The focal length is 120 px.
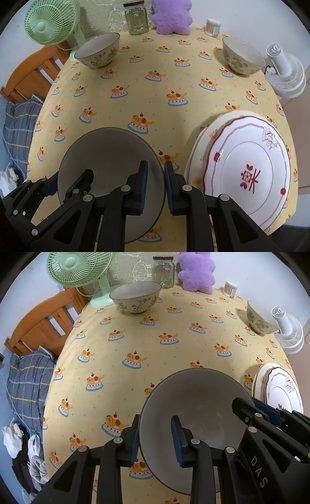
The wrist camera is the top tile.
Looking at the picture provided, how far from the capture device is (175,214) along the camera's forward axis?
0.203 ft

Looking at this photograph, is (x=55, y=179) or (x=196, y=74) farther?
(x=196, y=74)

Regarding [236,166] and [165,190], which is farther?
[236,166]

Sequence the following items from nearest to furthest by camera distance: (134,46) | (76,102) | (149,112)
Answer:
(149,112)
(76,102)
(134,46)

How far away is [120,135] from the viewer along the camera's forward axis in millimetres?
129

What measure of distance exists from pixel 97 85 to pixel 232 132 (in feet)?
0.922

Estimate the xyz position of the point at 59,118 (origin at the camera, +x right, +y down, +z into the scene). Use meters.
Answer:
(-0.227, -0.023, 0.227)

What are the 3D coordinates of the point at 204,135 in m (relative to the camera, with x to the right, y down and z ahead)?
(0.063, 0.011, 0.145)

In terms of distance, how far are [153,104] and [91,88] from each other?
0.524 feet

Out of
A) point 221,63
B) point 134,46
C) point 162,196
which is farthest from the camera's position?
point 134,46

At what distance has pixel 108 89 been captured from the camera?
0.244 metres

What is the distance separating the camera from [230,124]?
0.454 ft

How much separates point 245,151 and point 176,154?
0.356ft

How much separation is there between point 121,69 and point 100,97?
0.089 m

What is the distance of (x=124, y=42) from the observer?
1.103 feet

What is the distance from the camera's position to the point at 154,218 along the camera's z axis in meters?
0.087

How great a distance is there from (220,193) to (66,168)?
193 millimetres

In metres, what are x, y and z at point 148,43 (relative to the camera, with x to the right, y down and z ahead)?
(-0.021, -0.256, 0.316)

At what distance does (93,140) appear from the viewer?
132mm

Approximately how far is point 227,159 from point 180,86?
0.159 m

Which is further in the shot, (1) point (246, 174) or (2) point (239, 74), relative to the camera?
(2) point (239, 74)

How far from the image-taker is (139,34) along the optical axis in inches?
13.92

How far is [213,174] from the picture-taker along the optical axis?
118 mm
